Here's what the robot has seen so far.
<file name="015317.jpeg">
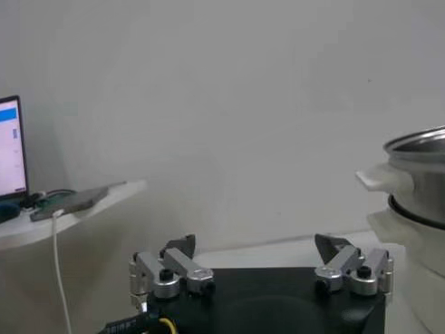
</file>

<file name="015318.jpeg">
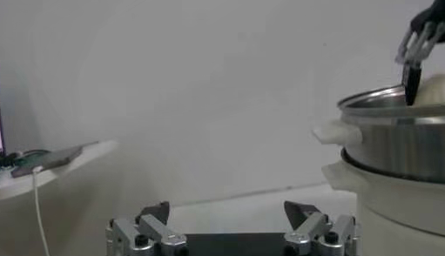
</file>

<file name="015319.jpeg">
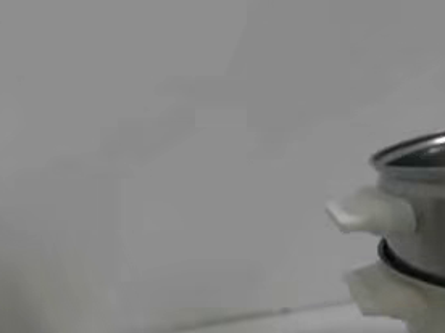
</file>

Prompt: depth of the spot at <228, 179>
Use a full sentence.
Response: Along the camera's viewing axis, the spot at <228, 179> is 28.1 inches out.

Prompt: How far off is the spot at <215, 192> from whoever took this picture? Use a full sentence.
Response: The estimated depth of the spot at <215, 192> from the camera is 28.1 inches.

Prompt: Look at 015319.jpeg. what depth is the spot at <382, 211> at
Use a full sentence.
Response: The z-distance from the camera to the spot at <382, 211> is 14.2 inches.

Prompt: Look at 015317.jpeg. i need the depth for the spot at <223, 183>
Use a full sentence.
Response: The spot at <223, 183> is at a depth of 28.3 inches.

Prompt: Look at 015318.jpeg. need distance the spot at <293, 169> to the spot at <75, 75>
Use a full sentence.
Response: The spot at <75, 75> lies at a distance from the spot at <293, 169> of about 24.0 inches.

